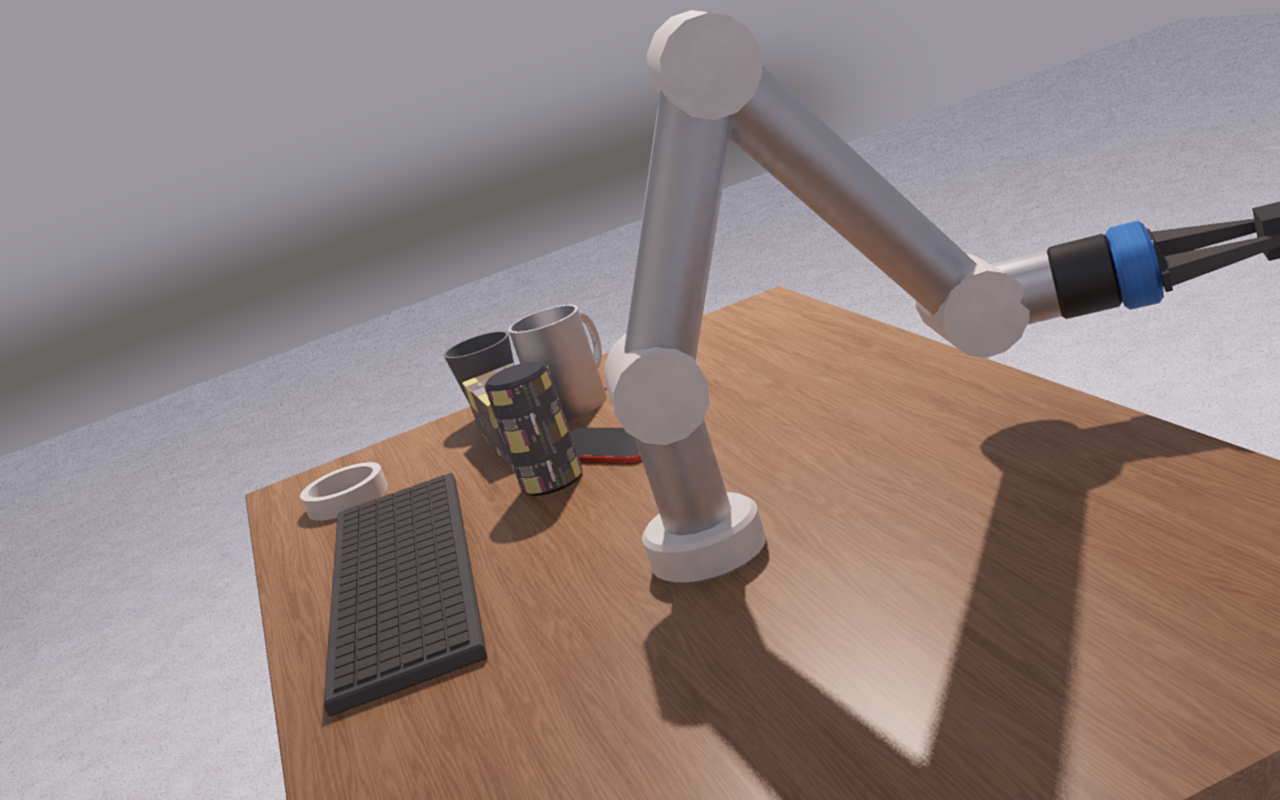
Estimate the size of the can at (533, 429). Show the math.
Physical size ≈ 13.1 cm
Edges: (512, 366), (554, 491)
Size in the image = √((554 - 512)² + (491 - 366)²) = 132 px
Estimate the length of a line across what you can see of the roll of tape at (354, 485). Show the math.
Physical size ≈ 9.1 cm
Edges: (305, 508), (382, 472)
Size in the image = √((382 - 305)² + (508 - 472)²) = 85 px
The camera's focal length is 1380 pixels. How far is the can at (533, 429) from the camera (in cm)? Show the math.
Distance = focal length · physical size / size in the image = 1380 · 13.1 / 132 = 137.0 cm
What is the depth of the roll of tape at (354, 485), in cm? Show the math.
Distance = focal length · physical size / size in the image = 1380 · 9.1 / 85 = 147.7 cm
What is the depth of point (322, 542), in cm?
144.1
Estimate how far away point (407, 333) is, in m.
5.50
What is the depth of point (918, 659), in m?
0.89
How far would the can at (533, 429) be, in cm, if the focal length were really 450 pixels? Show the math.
Distance = focal length · physical size / size in the image = 450 · 13.1 / 132 = 44.7 cm
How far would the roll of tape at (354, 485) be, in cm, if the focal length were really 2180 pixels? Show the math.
Distance = focal length · physical size / size in the image = 2180 · 9.1 / 85 = 233.4 cm
